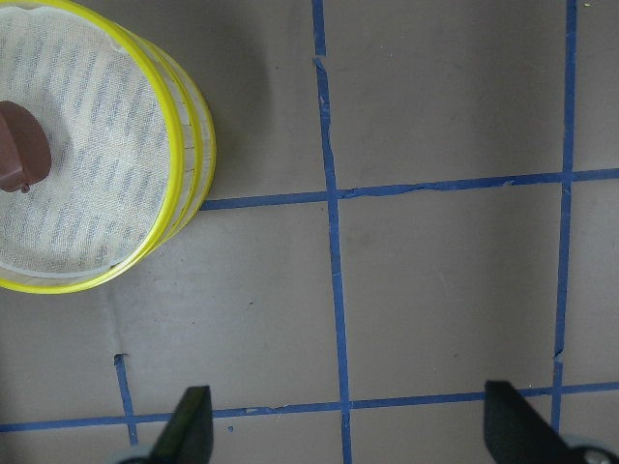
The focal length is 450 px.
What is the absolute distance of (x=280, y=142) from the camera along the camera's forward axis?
1.457 ft

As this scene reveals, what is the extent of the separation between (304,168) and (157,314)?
222 millimetres

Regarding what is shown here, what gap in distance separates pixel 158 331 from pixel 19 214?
0.185m

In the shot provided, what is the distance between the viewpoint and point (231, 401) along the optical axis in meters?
0.504

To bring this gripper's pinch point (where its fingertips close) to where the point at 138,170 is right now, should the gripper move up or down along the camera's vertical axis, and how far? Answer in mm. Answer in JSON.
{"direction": "up", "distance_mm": 107}

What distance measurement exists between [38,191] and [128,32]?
0.148 meters

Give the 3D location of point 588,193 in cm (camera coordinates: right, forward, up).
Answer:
(28.0, 45.3, 3.9)

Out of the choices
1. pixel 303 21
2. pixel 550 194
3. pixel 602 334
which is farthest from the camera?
pixel 602 334

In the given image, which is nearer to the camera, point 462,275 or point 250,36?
point 250,36

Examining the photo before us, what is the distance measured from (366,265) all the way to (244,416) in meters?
0.222

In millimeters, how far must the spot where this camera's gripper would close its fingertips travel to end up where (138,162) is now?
272

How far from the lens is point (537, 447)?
111mm

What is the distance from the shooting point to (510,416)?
0.414ft

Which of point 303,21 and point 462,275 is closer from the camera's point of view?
point 303,21

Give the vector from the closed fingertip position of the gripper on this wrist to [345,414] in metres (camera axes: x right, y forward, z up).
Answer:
(0.027, 0.347, -0.148)

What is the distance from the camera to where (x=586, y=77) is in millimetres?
430

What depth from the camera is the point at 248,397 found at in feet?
1.650

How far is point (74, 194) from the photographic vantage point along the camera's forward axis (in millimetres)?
365

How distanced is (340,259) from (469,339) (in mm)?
167

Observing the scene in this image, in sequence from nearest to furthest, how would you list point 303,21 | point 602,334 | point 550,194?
point 303,21, point 550,194, point 602,334

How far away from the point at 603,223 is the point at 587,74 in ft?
0.491

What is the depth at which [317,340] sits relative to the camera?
1.602 feet

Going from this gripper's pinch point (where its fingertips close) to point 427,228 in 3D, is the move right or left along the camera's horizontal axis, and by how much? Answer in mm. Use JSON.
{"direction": "right", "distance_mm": 108}

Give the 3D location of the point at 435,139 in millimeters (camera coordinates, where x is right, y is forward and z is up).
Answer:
(122, 443, 91)

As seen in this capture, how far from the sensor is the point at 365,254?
18.42 inches

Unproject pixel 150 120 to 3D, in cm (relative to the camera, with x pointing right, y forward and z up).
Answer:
(-12.6, 35.1, 8.7)

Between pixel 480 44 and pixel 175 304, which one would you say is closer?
pixel 480 44
